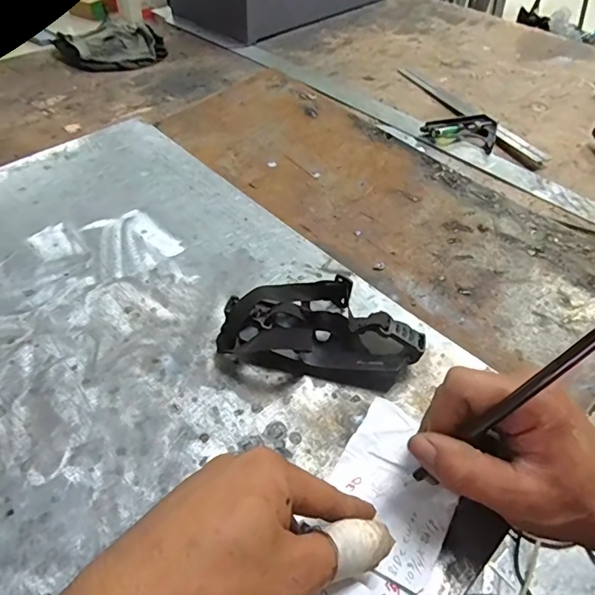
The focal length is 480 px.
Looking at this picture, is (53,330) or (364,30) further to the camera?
(364,30)

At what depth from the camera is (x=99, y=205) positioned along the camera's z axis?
46.6 cm

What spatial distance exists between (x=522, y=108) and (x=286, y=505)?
0.678 meters

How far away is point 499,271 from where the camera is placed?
17.34 inches

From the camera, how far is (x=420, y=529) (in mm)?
280

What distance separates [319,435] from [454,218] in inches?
10.93

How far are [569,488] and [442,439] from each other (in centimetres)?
6.3

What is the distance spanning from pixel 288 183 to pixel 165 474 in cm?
32.8

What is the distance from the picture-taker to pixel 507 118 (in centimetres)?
66.7

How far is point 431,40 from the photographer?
2.827 ft

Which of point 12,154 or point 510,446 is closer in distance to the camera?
point 510,446

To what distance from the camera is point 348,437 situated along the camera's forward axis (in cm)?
32.2

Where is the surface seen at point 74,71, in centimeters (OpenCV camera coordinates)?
(-33.6, -34.0, 72.7)

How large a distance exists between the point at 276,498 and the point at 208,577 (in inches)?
1.75

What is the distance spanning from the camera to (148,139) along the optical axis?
0.544m

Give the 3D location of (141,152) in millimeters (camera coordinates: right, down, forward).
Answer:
(-171, -160, 530)

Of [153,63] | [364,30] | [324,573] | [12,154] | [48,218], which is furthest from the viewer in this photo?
[364,30]

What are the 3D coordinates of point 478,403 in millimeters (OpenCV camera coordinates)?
(93, 54, 247)

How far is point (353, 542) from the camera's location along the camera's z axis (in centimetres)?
22.8

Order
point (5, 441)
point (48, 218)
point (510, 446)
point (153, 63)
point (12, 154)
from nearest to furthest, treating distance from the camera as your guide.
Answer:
point (510, 446) → point (5, 441) → point (48, 218) → point (12, 154) → point (153, 63)

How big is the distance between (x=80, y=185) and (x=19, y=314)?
168 millimetres

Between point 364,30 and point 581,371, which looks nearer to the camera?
point 581,371

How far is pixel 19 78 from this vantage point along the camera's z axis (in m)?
0.711
